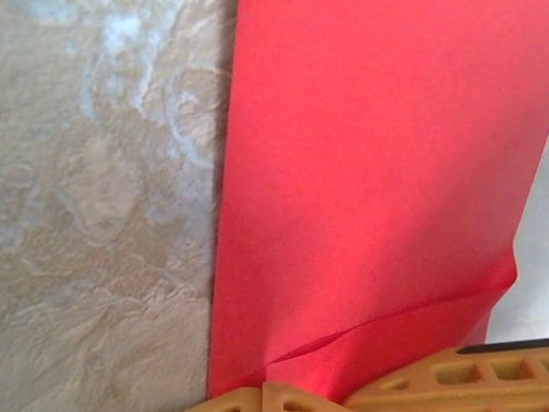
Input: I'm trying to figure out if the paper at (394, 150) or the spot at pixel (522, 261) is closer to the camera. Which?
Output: paper at (394, 150)
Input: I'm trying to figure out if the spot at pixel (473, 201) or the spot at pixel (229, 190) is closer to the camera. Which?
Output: spot at pixel (229, 190)
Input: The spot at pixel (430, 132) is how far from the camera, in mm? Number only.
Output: 94
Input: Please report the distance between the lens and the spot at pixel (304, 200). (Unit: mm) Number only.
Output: 79
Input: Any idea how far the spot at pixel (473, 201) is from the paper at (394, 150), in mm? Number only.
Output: 36
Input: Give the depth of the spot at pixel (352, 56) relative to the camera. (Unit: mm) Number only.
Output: 75
